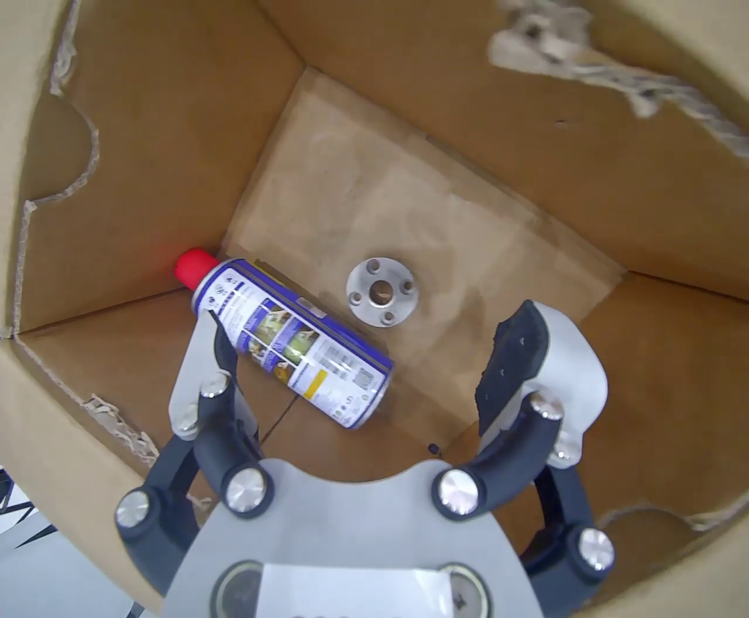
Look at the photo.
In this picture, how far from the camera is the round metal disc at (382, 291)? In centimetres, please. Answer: Roughly 22.4 centimetres.
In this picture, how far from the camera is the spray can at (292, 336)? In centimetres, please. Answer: Roughly 20.3 centimetres.
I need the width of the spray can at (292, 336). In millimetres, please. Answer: About 60 millimetres across.
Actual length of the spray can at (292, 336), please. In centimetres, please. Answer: Somewhere around 19.8 centimetres.
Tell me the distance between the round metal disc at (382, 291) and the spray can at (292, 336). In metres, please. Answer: Around 0.077 metres.
